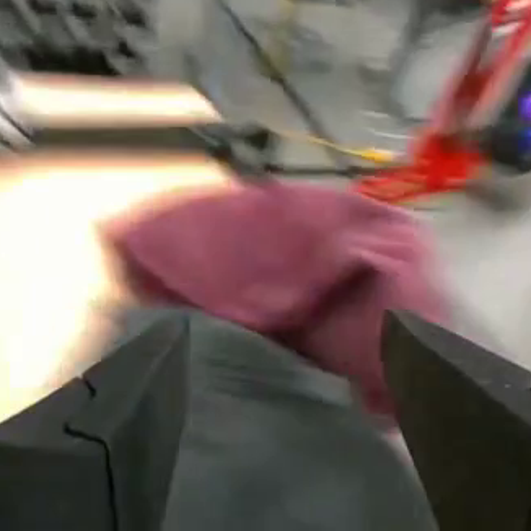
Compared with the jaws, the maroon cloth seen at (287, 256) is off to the right.
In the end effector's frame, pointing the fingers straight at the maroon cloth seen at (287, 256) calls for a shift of 17 millimeters to the right and 48 millimeters down.
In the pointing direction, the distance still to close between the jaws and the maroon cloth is 161 millimeters.
